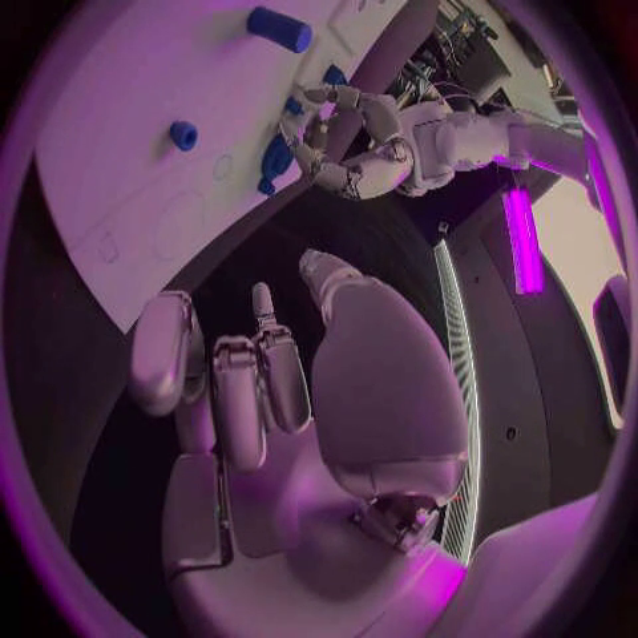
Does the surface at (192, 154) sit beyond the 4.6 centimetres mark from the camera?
Yes
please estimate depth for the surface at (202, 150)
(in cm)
10.3 centimetres
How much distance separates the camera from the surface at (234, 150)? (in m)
0.136 metres
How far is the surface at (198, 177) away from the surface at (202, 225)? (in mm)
57 millimetres
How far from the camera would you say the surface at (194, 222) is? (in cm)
15.2 centimetres
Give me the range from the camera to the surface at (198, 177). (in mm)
118 millimetres
